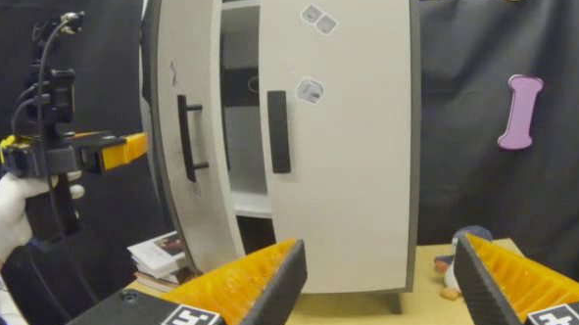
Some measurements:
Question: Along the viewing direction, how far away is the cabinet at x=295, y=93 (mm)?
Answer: Roughly 514 mm

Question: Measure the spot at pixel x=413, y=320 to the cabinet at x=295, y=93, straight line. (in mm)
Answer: Roughly 706 mm

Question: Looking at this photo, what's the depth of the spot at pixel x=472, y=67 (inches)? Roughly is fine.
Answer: Roughly 35 in

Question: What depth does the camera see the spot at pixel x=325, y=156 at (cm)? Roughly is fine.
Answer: Roughly 54 cm

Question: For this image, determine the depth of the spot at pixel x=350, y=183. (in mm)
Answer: Roughly 553 mm

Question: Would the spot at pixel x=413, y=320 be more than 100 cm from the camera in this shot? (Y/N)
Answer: N

